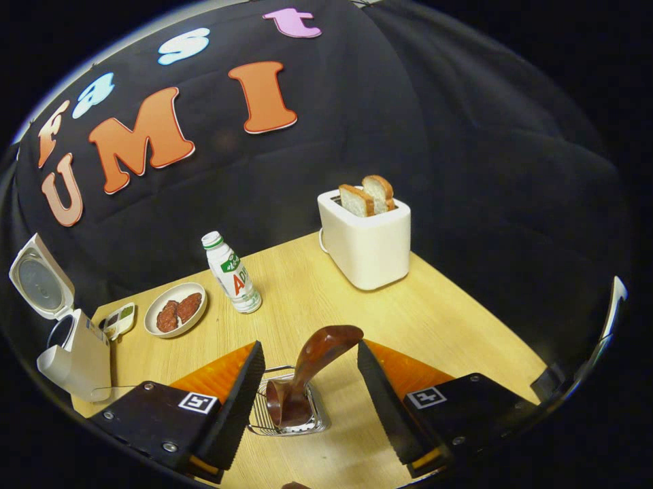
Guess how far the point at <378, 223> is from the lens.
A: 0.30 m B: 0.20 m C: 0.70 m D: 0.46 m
A: 0.30 m
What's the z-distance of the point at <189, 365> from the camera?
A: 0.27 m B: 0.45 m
A: 0.27 m
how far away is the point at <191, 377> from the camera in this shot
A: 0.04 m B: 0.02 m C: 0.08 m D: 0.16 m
C: 0.08 m
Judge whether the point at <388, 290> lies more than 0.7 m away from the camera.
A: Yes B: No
B: No
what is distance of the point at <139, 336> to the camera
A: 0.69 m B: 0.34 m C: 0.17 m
B: 0.34 m
